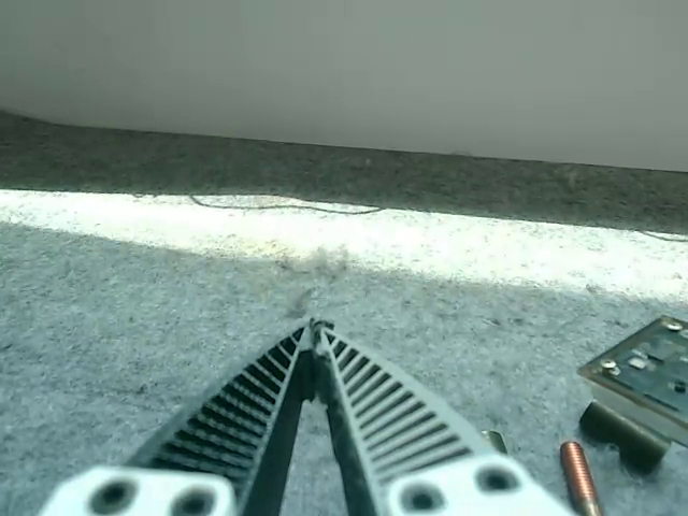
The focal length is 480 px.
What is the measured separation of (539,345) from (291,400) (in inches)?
8.14

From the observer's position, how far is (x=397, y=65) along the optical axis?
41.7 cm

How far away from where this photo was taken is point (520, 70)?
40.5cm

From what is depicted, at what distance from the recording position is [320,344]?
125 millimetres

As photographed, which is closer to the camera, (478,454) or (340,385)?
(478,454)

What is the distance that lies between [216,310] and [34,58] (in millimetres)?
355

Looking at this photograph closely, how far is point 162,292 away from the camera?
0.307 meters

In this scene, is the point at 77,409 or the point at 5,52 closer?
the point at 77,409

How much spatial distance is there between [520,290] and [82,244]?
303 millimetres

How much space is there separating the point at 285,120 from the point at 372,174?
0.350 ft

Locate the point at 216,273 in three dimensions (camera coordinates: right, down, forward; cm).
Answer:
(-8.5, 1.1, 32.2)

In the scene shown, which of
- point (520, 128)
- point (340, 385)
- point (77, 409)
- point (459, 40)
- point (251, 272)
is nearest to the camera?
point (340, 385)

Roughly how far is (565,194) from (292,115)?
0.252 meters

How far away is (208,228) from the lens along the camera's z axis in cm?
36.1

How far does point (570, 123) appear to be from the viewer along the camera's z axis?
42.5 centimetres

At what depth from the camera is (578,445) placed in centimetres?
22.2

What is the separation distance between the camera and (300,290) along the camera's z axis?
1.011ft

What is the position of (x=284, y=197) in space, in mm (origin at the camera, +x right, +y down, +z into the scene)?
(-49, -49, 396)

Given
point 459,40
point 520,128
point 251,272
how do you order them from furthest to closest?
1. point 520,128
2. point 459,40
3. point 251,272

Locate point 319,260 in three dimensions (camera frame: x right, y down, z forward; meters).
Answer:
(-0.017, 0.002, 0.332)

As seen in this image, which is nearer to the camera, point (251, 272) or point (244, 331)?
point (244, 331)

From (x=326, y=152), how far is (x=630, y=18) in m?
0.265

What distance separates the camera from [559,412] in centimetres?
24.2
